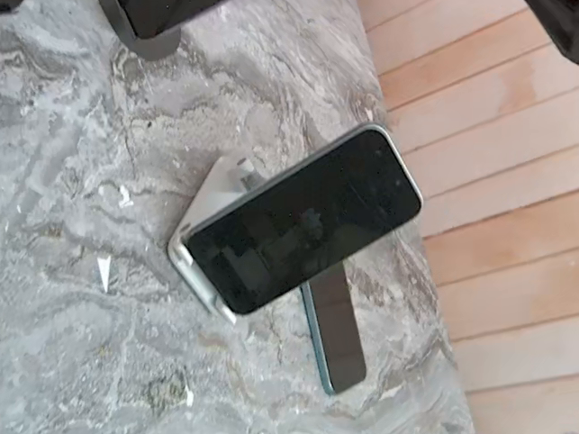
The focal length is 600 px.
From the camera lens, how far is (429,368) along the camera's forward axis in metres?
0.724

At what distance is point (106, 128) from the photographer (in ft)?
1.276

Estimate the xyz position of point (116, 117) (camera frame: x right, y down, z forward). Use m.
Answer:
(-0.116, -0.063, 0.397)

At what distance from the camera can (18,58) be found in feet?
1.121

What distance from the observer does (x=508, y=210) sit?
83.7cm

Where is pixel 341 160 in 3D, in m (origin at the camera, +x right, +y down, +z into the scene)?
(0.032, -0.034, 0.377)

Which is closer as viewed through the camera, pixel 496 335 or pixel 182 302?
pixel 182 302

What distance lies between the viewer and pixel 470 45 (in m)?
0.859

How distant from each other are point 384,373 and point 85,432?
1.175 feet

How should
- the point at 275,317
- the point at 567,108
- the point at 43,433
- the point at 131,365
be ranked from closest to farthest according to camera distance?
the point at 43,433
the point at 131,365
the point at 275,317
the point at 567,108

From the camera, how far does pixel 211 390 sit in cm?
41.1

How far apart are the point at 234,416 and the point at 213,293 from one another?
0.076 meters

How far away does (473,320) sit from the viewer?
2.825 feet

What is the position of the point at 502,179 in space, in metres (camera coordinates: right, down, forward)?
(0.292, -0.051, 0.840)

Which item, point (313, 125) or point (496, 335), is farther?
point (496, 335)

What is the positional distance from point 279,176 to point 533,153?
0.554 metres

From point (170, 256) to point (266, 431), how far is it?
13.8 cm

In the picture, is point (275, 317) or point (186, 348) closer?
point (186, 348)

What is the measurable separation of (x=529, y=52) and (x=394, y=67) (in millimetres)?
196

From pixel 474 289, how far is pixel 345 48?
1.177 feet

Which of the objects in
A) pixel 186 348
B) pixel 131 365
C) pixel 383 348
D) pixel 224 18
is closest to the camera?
pixel 131 365

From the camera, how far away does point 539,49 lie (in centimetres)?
81.0

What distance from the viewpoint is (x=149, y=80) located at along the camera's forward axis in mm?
434
